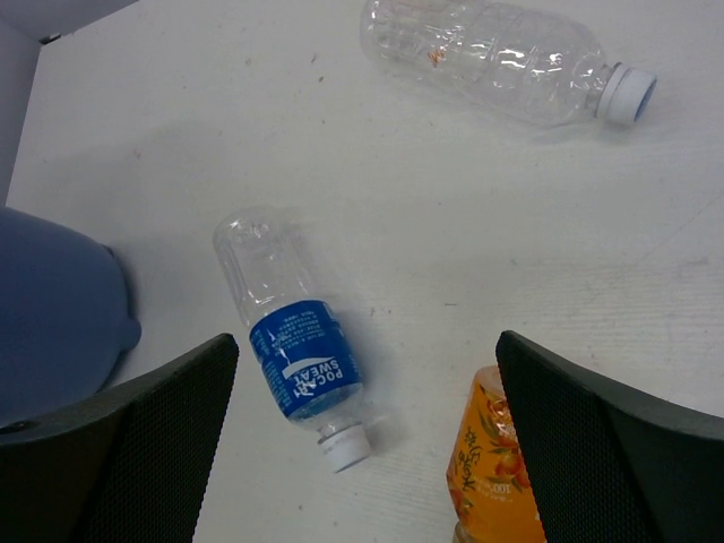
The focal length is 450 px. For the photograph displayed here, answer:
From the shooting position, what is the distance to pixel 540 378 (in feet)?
0.367

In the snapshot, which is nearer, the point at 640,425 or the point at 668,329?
the point at 640,425

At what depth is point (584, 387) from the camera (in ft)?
0.304

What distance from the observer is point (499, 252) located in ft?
1.016

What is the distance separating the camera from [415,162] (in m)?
0.354

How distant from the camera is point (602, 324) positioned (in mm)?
271

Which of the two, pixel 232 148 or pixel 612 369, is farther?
pixel 232 148

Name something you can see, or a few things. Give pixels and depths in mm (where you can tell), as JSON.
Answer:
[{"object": "clear bottle", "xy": [497, 52]}, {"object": "blue-label bottle", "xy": [289, 350], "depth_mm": 299}, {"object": "bin", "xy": [57, 307], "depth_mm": 389}, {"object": "orange bottle", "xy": [492, 476], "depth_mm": 220}]

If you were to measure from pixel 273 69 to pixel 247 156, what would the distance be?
0.313 ft

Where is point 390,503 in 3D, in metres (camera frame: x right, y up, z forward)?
(0.014, -0.158, 0.309)

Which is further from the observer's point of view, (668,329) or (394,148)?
(394,148)

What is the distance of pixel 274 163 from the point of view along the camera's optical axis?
0.426 metres

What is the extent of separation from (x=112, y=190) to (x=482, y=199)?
0.460m

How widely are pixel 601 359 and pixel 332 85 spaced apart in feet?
1.057

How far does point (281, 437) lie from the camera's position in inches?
14.24

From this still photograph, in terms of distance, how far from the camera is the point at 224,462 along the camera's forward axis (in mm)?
383

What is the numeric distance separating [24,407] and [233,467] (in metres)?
0.197

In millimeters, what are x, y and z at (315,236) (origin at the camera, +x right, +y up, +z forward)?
(-48, 36, 385)
